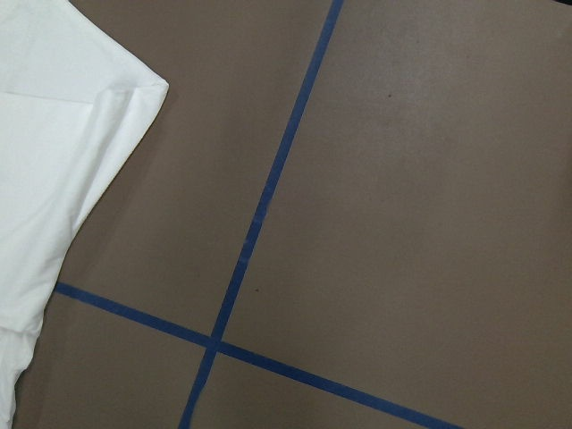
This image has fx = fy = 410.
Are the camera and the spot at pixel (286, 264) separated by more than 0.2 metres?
Yep

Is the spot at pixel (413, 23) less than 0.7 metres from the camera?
Yep

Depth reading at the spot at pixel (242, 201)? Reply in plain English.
The camera depth at the spot at pixel (242, 201) is 0.378 metres.

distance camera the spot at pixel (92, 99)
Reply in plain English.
Along the camera's viewing axis, the spot at pixel (92, 99) is 0.396 metres out.

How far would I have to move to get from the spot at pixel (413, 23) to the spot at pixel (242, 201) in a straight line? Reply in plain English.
Between the spot at pixel (413, 23) and the spot at pixel (242, 201), the distance is 0.233 metres.

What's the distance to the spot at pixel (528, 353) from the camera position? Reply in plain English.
From the viewpoint of this photo, the spot at pixel (528, 353) is 0.354 metres away.

